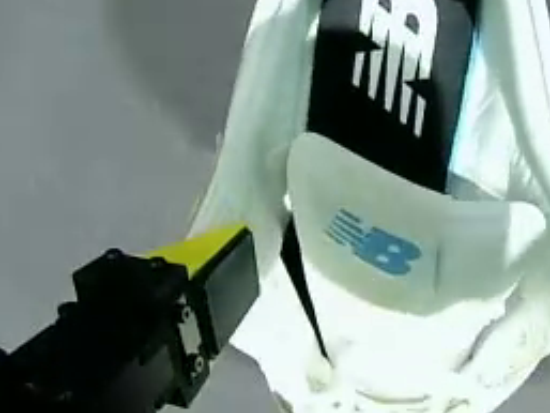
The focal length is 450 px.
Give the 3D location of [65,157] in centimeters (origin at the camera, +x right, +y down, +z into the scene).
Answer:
(-11.6, -1.8, 23.1)

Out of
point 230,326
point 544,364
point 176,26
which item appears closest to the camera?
point 230,326

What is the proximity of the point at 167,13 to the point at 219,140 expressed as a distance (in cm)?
6.4

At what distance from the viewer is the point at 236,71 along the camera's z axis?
0.663 feet

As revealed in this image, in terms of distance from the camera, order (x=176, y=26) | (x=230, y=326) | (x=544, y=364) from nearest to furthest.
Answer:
(x=230, y=326) < (x=176, y=26) < (x=544, y=364)

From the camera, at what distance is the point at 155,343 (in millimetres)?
77

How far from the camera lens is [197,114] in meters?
0.21

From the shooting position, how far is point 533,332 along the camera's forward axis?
0.11 m

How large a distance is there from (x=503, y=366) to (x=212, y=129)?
0.515 feet

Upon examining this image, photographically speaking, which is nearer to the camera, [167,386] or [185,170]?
[167,386]

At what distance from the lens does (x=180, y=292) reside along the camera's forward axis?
87 millimetres

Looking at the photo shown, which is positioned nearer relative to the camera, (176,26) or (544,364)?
(176,26)

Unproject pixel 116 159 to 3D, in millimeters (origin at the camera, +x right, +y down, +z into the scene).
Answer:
(-82, -19, 225)

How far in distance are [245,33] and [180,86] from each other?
40 mm

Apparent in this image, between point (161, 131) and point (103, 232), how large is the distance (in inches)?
2.69

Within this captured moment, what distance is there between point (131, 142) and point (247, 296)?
0.13 m

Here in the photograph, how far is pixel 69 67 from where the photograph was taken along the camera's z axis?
216mm

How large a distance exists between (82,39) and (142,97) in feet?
0.15

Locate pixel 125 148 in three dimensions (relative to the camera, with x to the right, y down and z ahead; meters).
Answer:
(-0.077, -0.024, 0.222)

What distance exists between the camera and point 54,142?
0.23 meters

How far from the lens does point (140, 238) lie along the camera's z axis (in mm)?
235

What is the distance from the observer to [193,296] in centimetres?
9.1

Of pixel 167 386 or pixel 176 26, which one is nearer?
pixel 167 386
